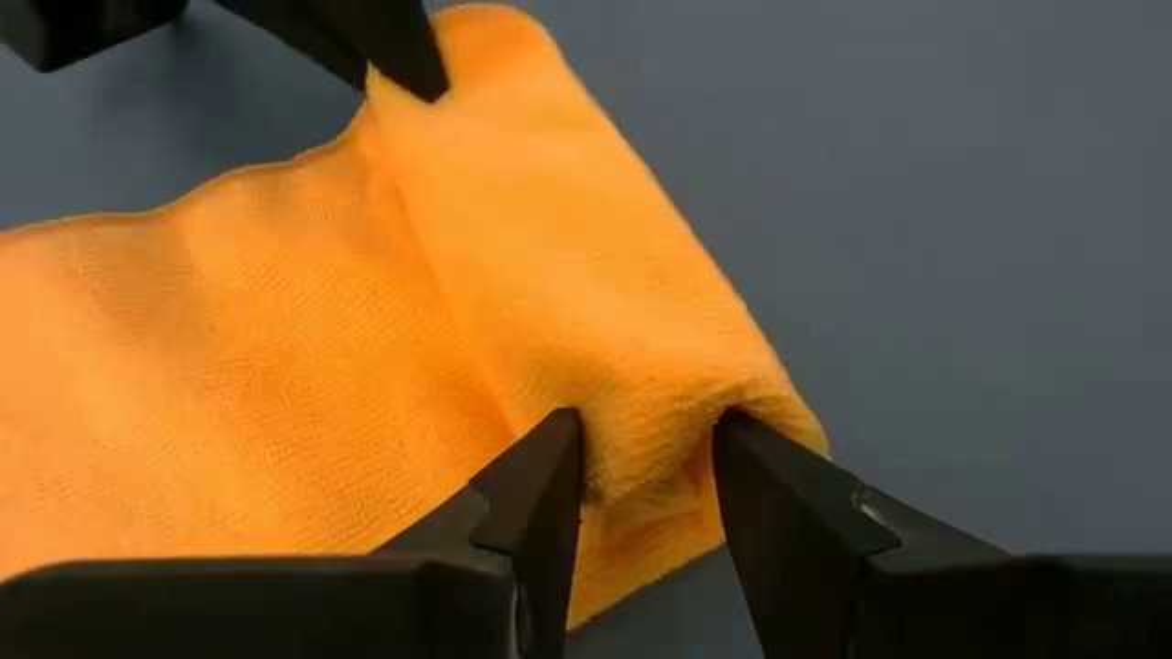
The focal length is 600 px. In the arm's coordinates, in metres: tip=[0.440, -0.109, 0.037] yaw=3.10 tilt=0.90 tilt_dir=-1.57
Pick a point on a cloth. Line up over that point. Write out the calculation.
Cloth: at (290, 341)
Spot straight below the gripper: (645, 438)
Error right in the image ~ -0.088 m
Error up in the image ~ 0.036 m
Image right, in the arm's axes = (cos(yaw), sin(yaw)) = (cos(3.10), sin(3.10)) = (-0.999, 0.042)
Image up, in the arm's axes = (-sin(yaw), cos(yaw)) = (-0.042, -0.999)
Move = error right * image right + error up * image up = -0.088 * (-0.999, 0.042) + 0.036 * (-0.042, -0.999) = (0.086, -0.040) m
New position = tip + move = (0.440, -0.109) + (0.086, -0.040) = (0.526, -0.149) m
Length of the move = sqrt(0.086**2 + (-0.040)**2) = 0.095 m
Lined up before moving (within 0.02 m)? 0.095 >= 0.02, so no
